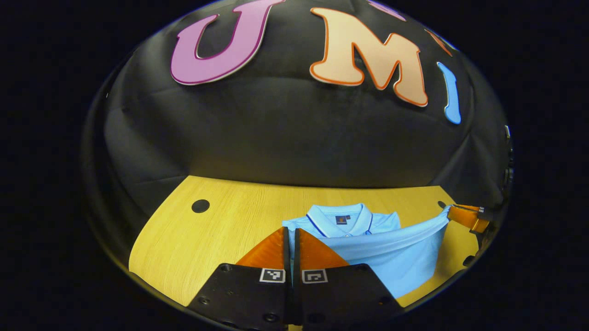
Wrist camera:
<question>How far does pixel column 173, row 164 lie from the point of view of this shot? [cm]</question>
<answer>36.5 centimeters</answer>
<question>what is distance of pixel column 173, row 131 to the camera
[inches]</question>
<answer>11.4 inches</answer>
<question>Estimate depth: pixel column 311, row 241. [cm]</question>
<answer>11.1 centimeters</answer>
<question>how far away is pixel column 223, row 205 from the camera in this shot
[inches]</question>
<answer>13.2 inches</answer>
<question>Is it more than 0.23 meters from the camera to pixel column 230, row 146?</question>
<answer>yes</answer>
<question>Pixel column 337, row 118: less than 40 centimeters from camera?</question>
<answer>yes</answer>
